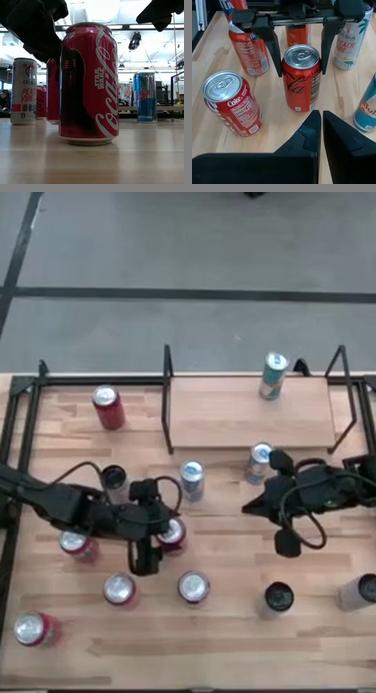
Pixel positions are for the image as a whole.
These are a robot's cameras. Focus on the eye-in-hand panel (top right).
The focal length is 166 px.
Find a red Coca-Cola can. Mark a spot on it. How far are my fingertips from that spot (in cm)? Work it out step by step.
Where the fingertips would meet: at (325, 119), depth ~ 10.9 cm
Red Coca-Cola can: at (301, 76), depth ~ 24.2 cm
Ahead = object depth - fingertip depth = 24.2 - 10.9 = 13.3 cm
Right of the fingertips ~ -2.2 cm
Down from the fingertips ~ -4.0 cm
Straight-line distance = sqrt(ahead**2 + right**2 + down**2) = sqrt(13.3**2 + (-2.2)**2 + (-4.0)**2) = 14.1 cm
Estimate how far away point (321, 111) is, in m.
0.346
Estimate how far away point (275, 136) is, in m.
0.314
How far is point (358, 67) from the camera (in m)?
0.420
